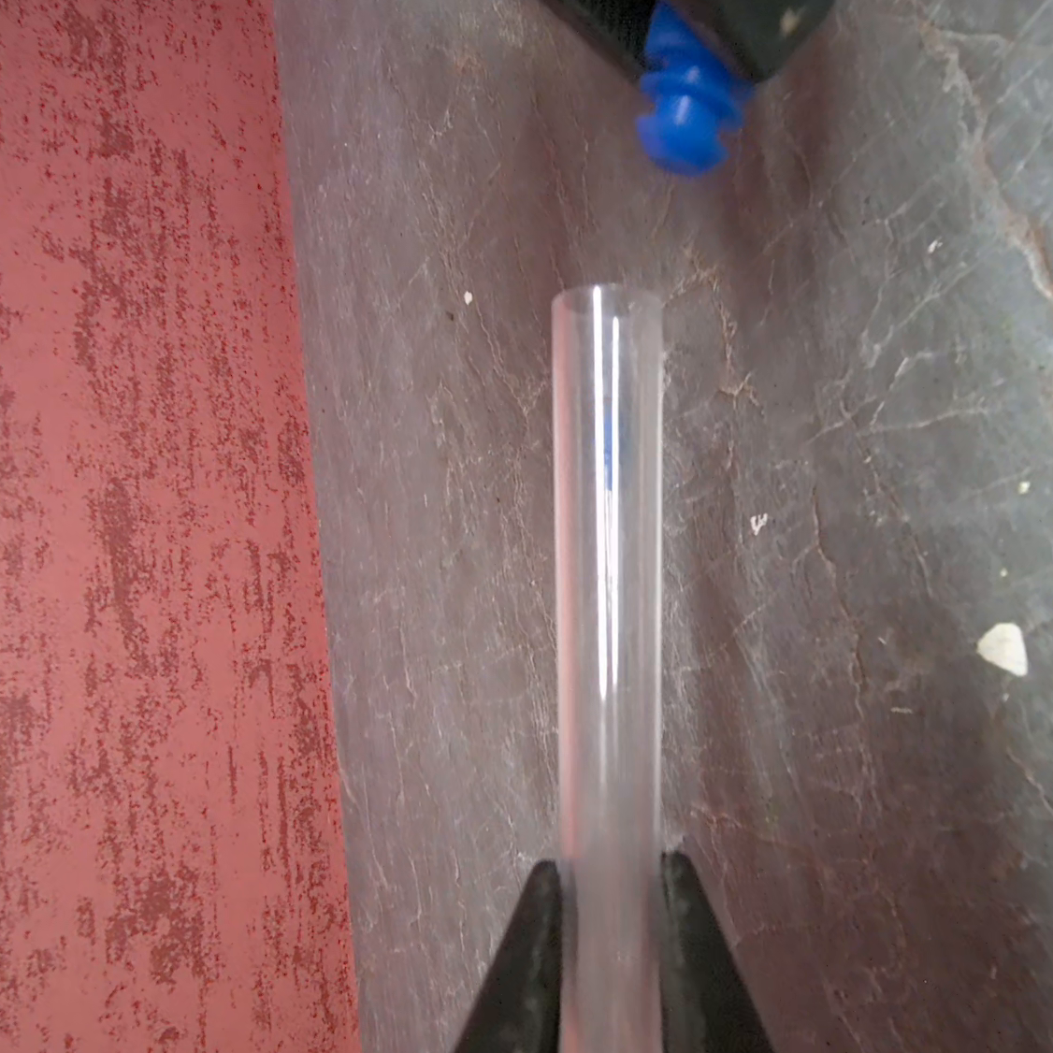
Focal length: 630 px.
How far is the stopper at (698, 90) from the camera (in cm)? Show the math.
Real span: about 1.5 cm
Opposite edges: (640, 82), (747, 97)
Span in pixels = sqrt((747 - 640)^2 + (97 - 82)^2) = 108 px
Depth = focal length * real span / span in pixels = 630 * 1.5 / 108 = 8.8 cm
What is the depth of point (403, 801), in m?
0.371
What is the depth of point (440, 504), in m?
0.315
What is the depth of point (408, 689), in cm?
35.8
